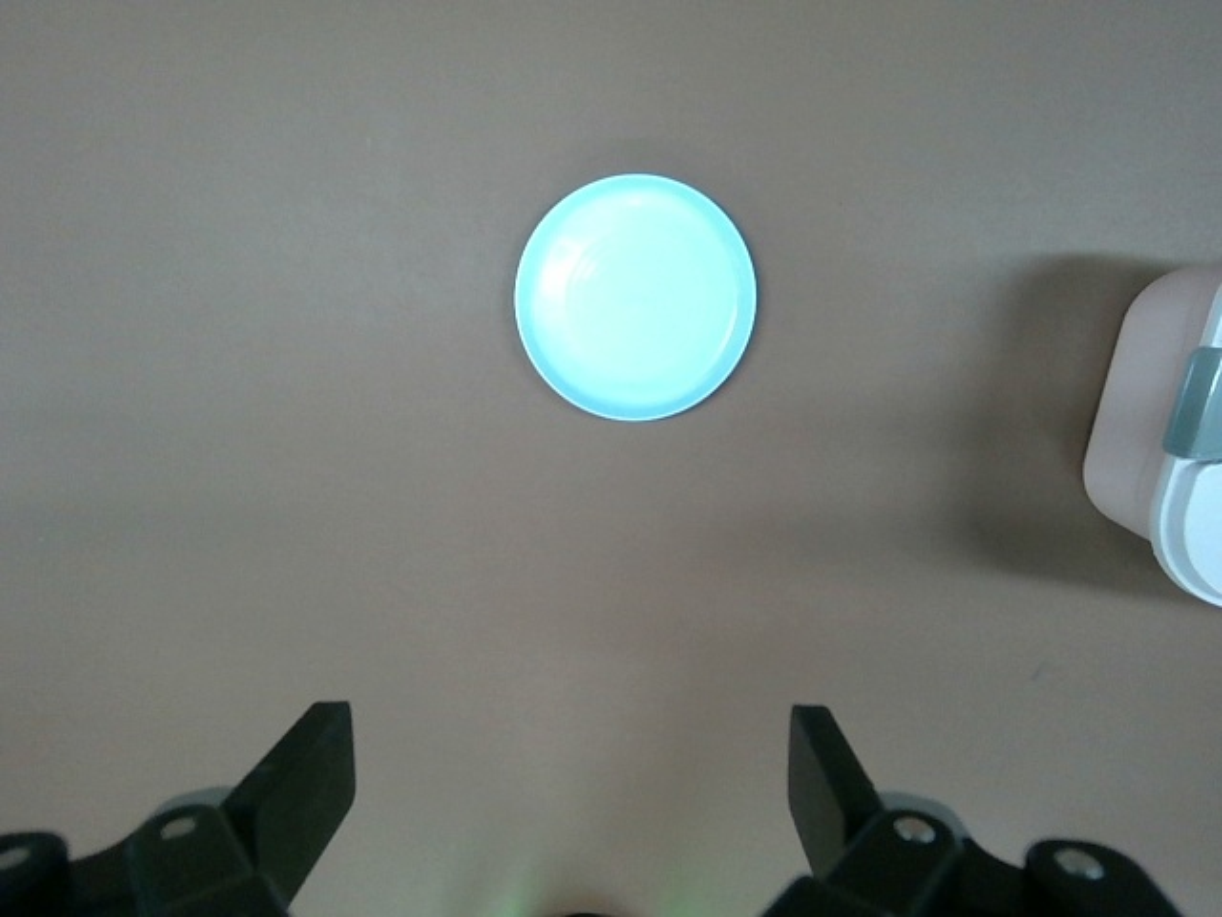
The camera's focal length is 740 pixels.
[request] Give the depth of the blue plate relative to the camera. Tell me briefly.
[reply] Looks like 572 millimetres.
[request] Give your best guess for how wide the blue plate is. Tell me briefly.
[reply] Looks like 183 millimetres.
